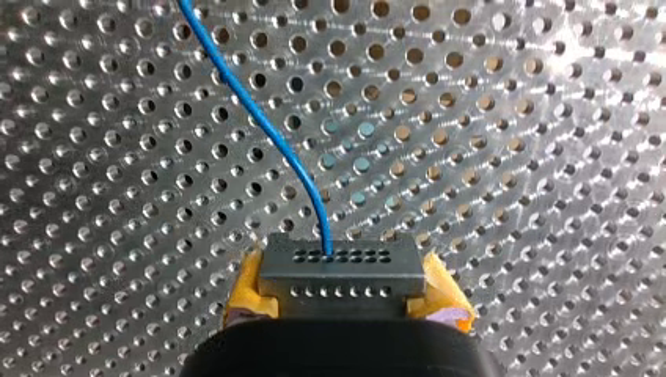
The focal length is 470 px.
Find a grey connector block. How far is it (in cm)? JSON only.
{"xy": [357, 283], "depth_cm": 12.6}
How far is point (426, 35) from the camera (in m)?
0.240
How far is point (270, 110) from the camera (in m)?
0.257
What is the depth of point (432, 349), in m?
0.085
